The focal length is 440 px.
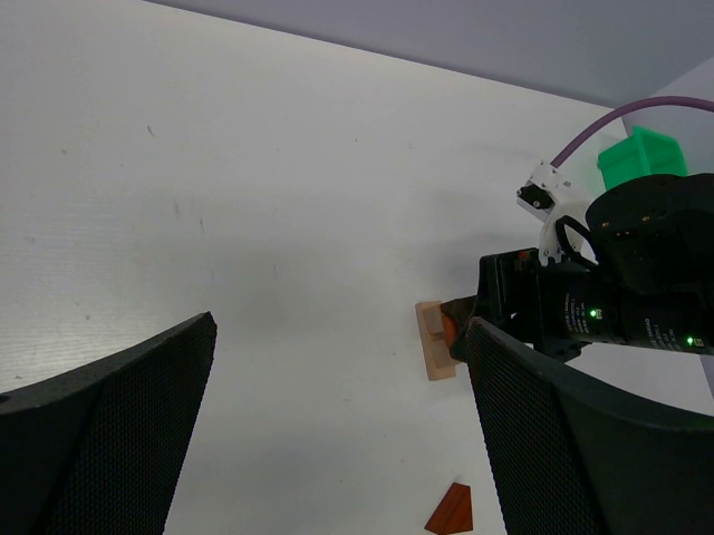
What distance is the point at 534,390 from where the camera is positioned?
0.297ft

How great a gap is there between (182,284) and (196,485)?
7.09 inches

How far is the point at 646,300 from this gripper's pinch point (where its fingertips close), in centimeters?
24.4

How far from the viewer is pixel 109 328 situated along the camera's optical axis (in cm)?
38.1

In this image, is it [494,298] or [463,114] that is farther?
[463,114]

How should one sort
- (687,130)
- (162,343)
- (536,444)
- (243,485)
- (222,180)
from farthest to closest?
(687,130)
(222,180)
(243,485)
(162,343)
(536,444)

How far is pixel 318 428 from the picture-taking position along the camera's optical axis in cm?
43.4

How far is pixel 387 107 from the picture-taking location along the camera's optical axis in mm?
592

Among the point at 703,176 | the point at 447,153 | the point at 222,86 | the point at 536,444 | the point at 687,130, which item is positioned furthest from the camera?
the point at 687,130

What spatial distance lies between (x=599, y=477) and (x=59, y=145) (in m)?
0.48

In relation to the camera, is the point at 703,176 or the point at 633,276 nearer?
the point at 703,176

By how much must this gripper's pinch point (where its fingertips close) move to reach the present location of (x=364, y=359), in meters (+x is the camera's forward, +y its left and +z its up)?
(0.326, -0.015, -0.079)

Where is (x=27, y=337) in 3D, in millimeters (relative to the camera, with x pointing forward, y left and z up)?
(354, 269, -55)

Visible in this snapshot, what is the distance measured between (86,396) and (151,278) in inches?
14.03

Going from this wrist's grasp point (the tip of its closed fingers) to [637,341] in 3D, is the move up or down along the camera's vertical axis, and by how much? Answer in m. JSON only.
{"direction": "down", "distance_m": 0.032}

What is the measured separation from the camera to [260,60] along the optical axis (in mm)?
526

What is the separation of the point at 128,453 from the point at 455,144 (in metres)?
0.61

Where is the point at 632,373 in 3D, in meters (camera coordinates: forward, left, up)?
(0.655, -0.420, -0.157)

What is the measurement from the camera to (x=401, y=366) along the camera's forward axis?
49.2cm

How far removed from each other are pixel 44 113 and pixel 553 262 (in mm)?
480

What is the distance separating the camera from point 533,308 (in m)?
0.35

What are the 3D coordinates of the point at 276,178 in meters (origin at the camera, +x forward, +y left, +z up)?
(0.490, 0.089, 0.103)

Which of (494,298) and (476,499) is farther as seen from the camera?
(476,499)

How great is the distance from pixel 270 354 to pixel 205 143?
0.773ft

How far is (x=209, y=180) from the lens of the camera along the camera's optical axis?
457 mm

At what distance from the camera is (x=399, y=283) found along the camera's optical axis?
0.52 meters

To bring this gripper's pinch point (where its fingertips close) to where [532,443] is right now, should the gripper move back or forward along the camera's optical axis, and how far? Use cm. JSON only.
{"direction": "back", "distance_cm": 5.8}
